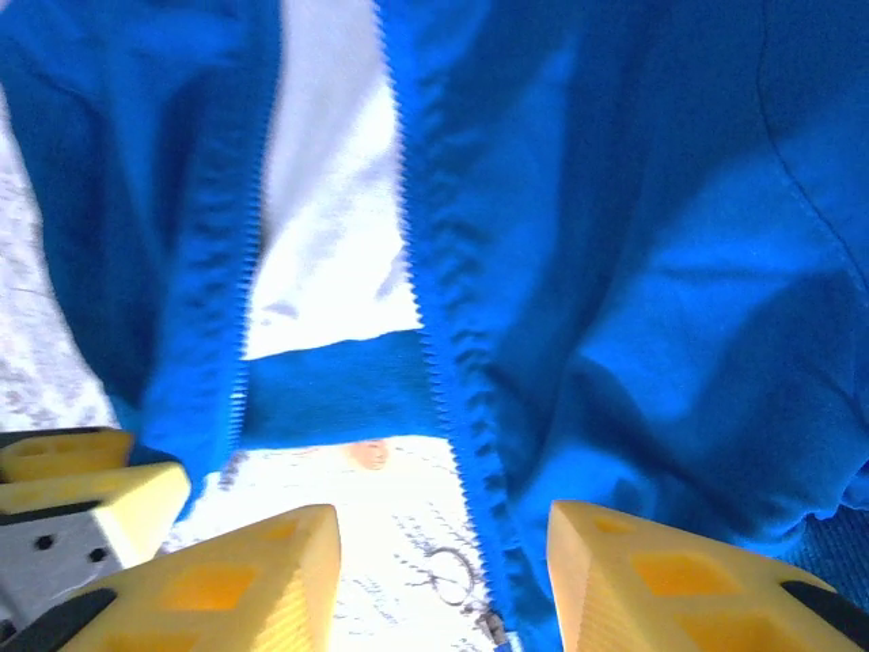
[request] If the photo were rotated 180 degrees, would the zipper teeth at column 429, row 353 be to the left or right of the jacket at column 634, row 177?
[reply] right
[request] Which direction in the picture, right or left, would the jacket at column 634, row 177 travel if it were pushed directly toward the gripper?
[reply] left
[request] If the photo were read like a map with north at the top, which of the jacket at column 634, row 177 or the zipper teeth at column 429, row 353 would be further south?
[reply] the zipper teeth
